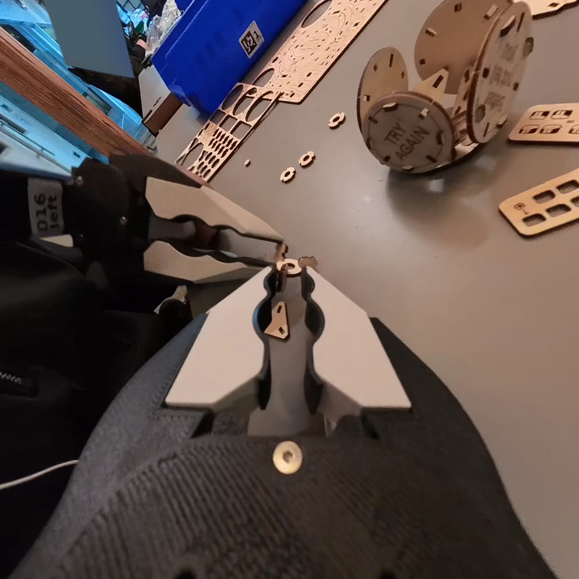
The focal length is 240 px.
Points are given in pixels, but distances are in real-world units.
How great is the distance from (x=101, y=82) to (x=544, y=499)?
249.7cm

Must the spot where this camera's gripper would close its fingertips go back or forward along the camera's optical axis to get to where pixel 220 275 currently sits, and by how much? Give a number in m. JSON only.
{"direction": "forward", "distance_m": 0.024}

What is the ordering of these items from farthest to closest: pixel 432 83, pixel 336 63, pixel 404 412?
1. pixel 336 63
2. pixel 432 83
3. pixel 404 412

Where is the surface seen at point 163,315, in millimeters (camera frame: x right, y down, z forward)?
(-146, 30, 280)

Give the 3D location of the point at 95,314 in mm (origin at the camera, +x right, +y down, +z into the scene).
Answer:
(-198, 26, 248)

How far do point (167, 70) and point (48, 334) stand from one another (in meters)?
0.623

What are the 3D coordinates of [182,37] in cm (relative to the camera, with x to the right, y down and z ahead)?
(-16.7, -39.2, 37.8)

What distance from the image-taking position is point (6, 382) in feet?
0.515

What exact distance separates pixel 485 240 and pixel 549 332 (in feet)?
0.174

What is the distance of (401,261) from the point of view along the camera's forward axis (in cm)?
15.3

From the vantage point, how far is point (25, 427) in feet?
0.492

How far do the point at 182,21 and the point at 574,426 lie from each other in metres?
0.814

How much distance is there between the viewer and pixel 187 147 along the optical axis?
1.515 feet

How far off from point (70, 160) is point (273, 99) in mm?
6044

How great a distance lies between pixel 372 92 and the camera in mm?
155

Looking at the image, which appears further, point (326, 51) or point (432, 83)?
point (326, 51)

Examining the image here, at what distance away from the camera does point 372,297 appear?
6.04 inches

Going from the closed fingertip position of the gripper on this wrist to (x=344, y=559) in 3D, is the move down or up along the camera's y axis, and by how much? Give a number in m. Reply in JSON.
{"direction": "down", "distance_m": 0.057}

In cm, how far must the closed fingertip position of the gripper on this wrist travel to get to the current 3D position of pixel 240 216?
5.1

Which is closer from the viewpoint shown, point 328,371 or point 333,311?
point 328,371

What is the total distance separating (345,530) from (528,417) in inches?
4.13

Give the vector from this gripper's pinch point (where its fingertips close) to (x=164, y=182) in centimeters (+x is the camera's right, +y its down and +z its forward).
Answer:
(-8.6, -5.9, 1.4)

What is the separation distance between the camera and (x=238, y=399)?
6.7 cm

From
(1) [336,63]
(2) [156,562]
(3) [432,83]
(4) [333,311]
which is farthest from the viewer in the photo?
(1) [336,63]

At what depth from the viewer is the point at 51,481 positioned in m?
0.143

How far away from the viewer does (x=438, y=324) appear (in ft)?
0.422

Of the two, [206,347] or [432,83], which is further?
[432,83]
